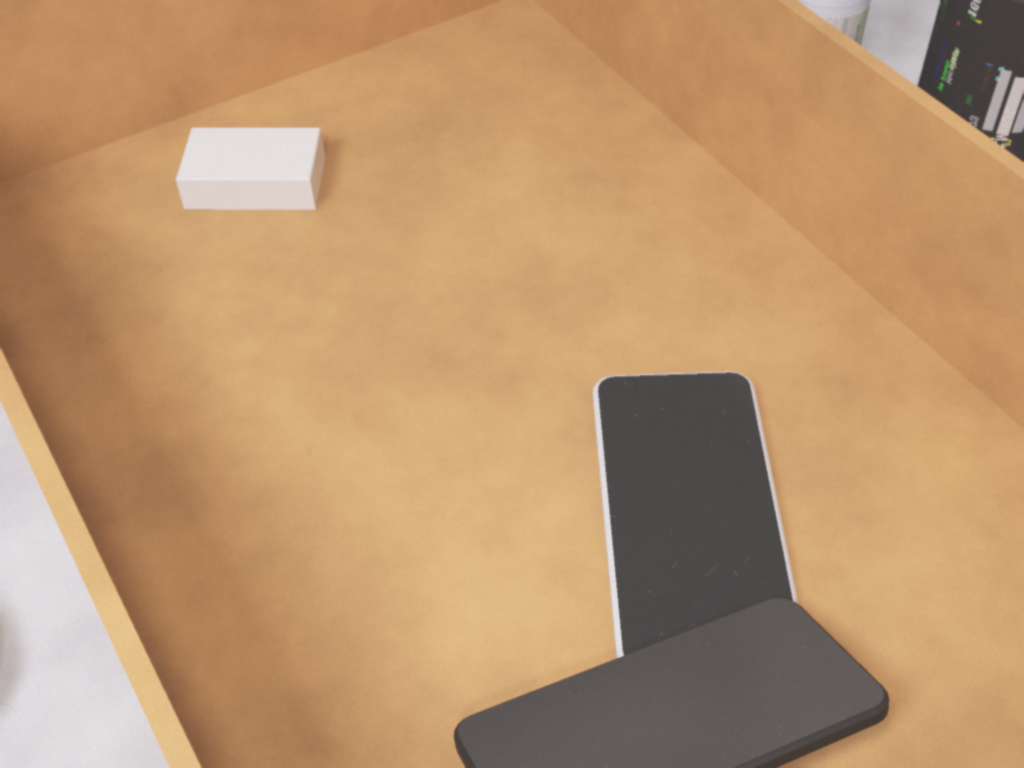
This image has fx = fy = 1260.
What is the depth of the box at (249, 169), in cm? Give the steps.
True span ≈ 7.6 cm
Edge pixels: (179, 169), (322, 169)
Span in pixels = 322 - 179 = 143 px
Depth = focal length × true span / span in pixels = 1260 × 7.6 / 143 = 67.0 cm
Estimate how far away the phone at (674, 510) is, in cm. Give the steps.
True span ≈ 7.5 cm
Edge pixels: (604, 517), (776, 501)
Span in pixels = √((776 - 604)² + (517 - 501)²) = 173 px
Depth = focal length × true span / span in pixels = 1260 × 7.5 / 173 = 54.6 cm
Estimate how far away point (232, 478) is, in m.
0.572
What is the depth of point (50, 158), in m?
0.717
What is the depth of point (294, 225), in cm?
68.2
